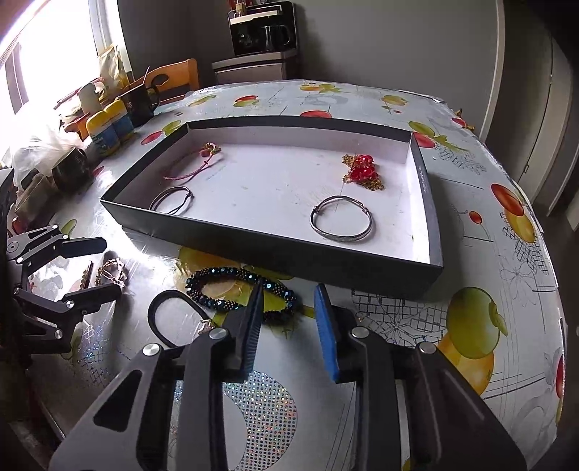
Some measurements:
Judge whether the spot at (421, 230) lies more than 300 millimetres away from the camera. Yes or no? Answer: no
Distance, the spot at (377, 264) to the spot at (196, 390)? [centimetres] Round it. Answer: 10 centimetres
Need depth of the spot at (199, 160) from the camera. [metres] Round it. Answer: 0.26 metres
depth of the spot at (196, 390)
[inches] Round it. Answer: 2 inches
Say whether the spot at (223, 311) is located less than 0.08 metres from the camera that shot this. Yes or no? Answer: no
